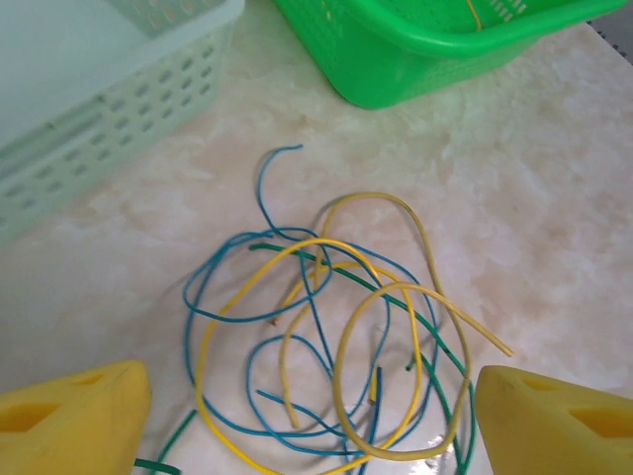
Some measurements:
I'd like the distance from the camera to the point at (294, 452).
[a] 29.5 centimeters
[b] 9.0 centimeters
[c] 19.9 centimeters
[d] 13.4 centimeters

[c]

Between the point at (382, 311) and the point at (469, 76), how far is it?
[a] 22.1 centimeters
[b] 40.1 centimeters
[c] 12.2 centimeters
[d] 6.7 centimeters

[a]

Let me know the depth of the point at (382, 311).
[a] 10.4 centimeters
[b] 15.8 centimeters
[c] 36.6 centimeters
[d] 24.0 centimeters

[d]

